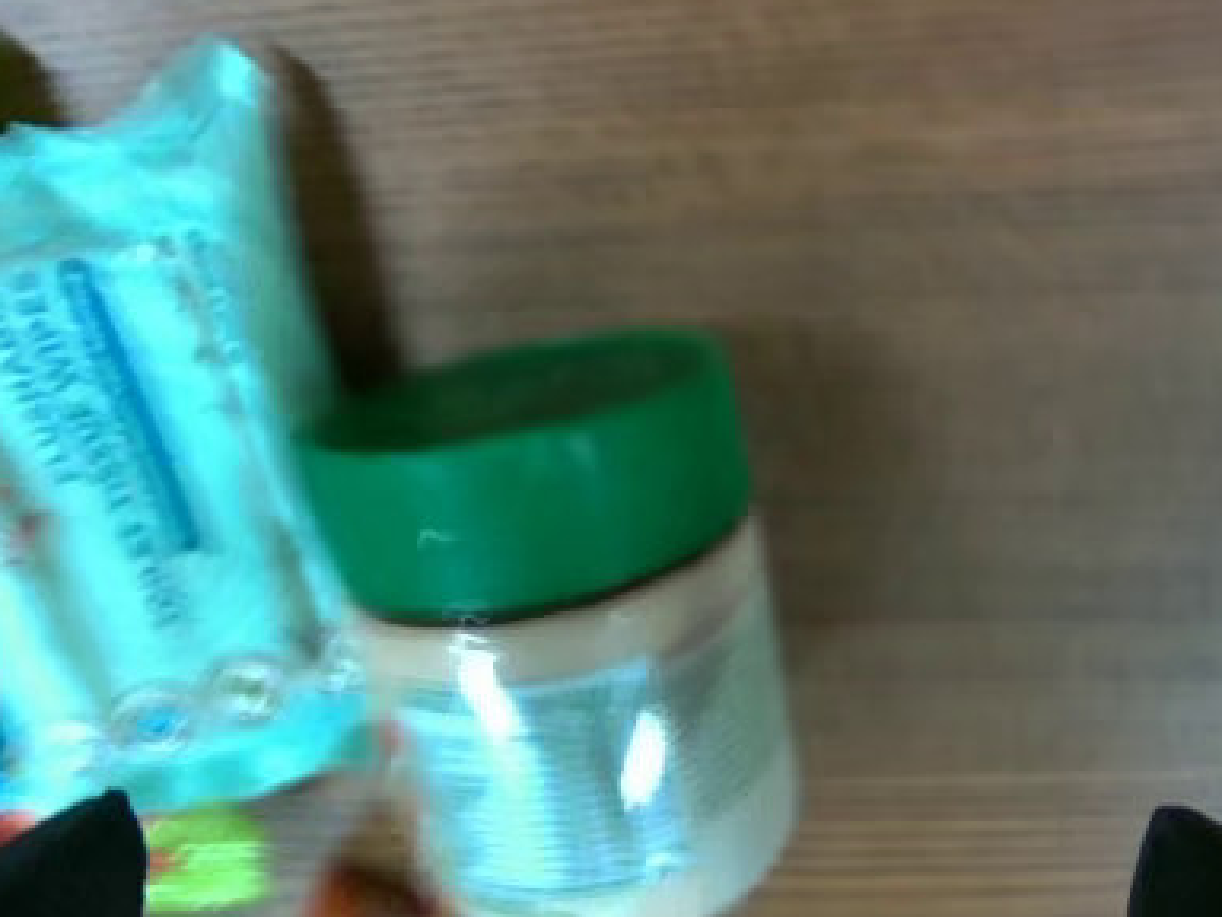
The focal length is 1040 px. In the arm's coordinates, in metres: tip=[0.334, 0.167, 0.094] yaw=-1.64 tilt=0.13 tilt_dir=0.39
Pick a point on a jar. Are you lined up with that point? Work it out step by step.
Jar: at (529, 482)
Going straight down, the gripper lands at: (657, 635)
Error right in the image ≈ -0.016 m
Error up in the image ≈ 0.022 m
Image right, in the arm's axes = (cos(yaw), sin(yaw)) = (cos(-1.64), sin(-1.64)) = (-0.069, -0.998)
Image up, in the arm's axes = (-sin(yaw), cos(yaw)) = (0.998, -0.069)
Move = error right × image right + error up × image up = -0.016 × (-0.069, -0.998) + 0.022 × (0.998, -0.069) = (0.023, 0.014) m
New position = tip + move = (0.334, 0.167) + (0.023, 0.014) = (0.357, 0.181) m
Length of the move = √(0.023² + 0.014²) = 0.027 m
Lined up (within 0.02 m)? 0.027 ≥ 0.02, so no
